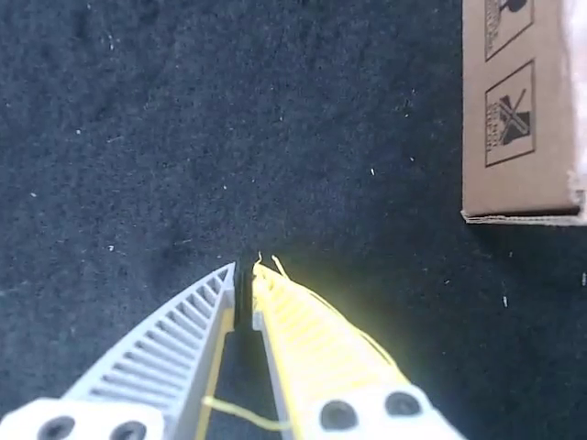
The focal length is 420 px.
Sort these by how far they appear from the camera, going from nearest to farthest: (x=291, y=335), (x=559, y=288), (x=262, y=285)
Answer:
(x=291, y=335), (x=262, y=285), (x=559, y=288)

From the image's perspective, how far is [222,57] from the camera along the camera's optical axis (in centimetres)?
16.0

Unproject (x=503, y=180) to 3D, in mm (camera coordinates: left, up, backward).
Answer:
(-69, 11, -131)

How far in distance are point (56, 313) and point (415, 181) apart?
14.3cm

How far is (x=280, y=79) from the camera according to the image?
159mm

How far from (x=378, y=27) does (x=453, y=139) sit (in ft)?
0.169

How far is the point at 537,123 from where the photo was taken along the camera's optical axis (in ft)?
0.380

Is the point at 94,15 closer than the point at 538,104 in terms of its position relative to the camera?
No

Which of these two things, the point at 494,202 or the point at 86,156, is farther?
the point at 86,156

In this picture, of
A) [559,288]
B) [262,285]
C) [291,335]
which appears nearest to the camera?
[291,335]

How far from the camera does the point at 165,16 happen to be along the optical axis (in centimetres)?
16.1

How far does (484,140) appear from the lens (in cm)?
14.2

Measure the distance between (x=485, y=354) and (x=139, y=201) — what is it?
140mm

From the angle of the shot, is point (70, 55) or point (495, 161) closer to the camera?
point (495, 161)

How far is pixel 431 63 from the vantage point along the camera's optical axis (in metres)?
0.159

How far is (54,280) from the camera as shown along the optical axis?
0.518 feet

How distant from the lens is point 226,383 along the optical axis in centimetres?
14.7

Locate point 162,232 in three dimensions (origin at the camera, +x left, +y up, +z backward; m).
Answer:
(0.045, -0.007, -0.158)

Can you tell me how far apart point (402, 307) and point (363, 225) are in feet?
0.108

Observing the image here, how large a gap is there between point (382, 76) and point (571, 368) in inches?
5.03

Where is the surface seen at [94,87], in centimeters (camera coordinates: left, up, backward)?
(7.2, 4.9, -16.1)

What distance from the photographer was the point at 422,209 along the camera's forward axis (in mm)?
156
